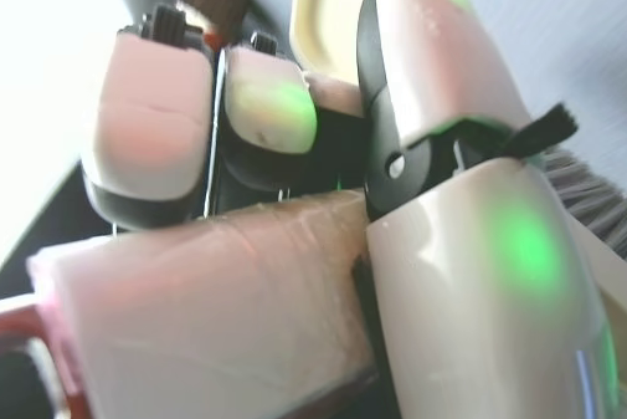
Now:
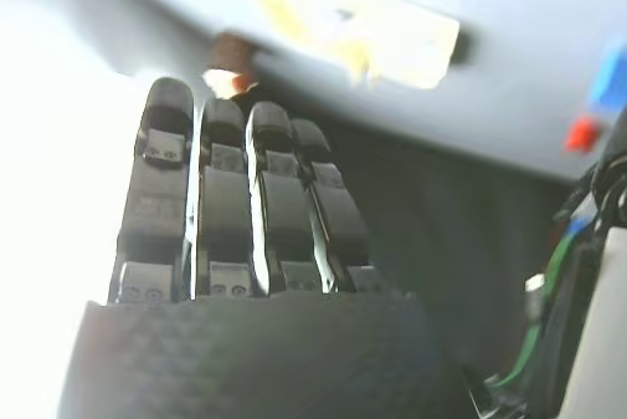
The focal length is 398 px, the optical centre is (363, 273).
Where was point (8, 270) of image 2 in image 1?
out of view
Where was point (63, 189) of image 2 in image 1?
out of view
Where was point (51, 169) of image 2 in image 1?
out of view
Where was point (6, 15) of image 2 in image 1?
out of view
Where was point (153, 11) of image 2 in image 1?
out of view
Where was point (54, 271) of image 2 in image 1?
out of view
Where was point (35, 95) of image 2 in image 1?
out of view
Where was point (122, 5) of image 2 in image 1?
out of view
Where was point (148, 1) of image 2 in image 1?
out of view
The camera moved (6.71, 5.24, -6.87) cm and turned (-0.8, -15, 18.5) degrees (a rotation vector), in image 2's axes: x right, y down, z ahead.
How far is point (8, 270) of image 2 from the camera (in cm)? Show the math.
Same point in image 1: out of view, so can't triangulate
Depth by eye ~ 47.3 cm
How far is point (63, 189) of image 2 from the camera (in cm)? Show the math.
Same point in image 1: out of view, so can't triangulate
Depth by eye ~ 50.1 cm
